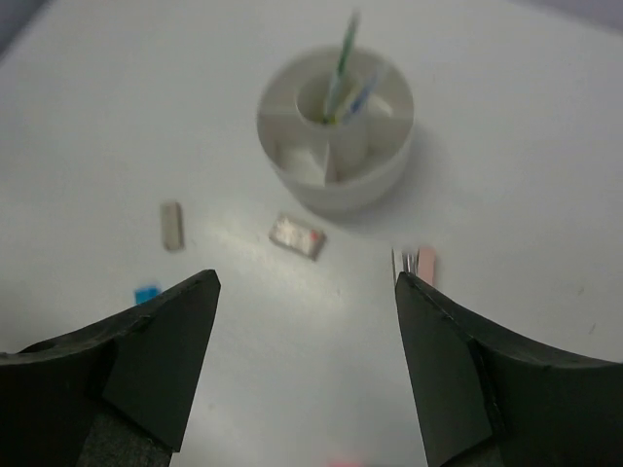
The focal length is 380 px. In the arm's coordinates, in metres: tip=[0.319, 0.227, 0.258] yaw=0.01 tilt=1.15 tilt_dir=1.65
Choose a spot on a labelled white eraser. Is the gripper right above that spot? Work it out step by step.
Labelled white eraser: pixel (171, 226)
Going straight down, the gripper lands at: (351, 314)
Offset right in the image ≈ -0.198 m
Offset up in the image ≈ 0.096 m
Image right, in the arm's axes = (cos(yaw), sin(yaw)) = (cos(0.01), sin(0.01)) = (1.000, 0.010)
Image up, in the arm's axes = (-sin(yaw), cos(yaw)) = (-0.010, 1.000)
Move = offset right × image right + offset up × image up = -0.198 × (1.000, 0.010) + 0.096 × (-0.010, 1.000) = (-0.199, 0.094) m
Target = tip + move = (0.319, 0.227) + (-0.199, 0.094) = (0.120, 0.321) m
Distance to move = √((-0.199)² + 0.094²) = 0.220 m
Lined up (within 0.02 m)? 0.220 ≥ 0.02, so no
